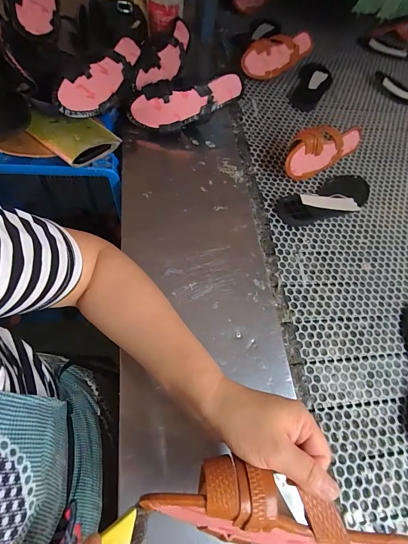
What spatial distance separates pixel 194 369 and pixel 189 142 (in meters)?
0.52

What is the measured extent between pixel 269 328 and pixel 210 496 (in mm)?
263

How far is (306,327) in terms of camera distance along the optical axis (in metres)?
0.49

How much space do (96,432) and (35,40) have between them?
2.320ft

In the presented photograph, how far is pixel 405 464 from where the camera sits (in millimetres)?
414

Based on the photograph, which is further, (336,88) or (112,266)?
(336,88)

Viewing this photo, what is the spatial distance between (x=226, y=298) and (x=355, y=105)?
76.7 centimetres

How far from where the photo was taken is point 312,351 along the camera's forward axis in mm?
470

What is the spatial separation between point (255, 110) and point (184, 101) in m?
0.24

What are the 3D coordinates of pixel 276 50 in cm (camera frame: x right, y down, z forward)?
(19.2, -59.0, 79.1)

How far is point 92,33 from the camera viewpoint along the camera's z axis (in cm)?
71.6

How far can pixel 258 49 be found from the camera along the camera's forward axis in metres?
0.77

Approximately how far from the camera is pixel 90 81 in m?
0.53

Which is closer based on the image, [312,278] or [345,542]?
[345,542]

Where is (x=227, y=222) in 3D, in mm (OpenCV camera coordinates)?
(43, -90, 537)

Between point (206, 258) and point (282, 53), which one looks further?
point (282, 53)

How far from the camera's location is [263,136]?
714 mm

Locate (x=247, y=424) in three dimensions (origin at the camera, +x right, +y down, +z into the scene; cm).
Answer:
(3.5, 12.3, 24.0)

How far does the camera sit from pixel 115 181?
570 mm

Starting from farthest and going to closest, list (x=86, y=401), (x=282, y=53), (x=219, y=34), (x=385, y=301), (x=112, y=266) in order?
(x=219, y=34) → (x=282, y=53) → (x=385, y=301) → (x=86, y=401) → (x=112, y=266)

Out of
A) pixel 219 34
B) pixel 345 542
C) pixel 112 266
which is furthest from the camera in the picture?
pixel 219 34

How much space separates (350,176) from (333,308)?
35.5 centimetres

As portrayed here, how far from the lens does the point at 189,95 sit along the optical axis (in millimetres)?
591
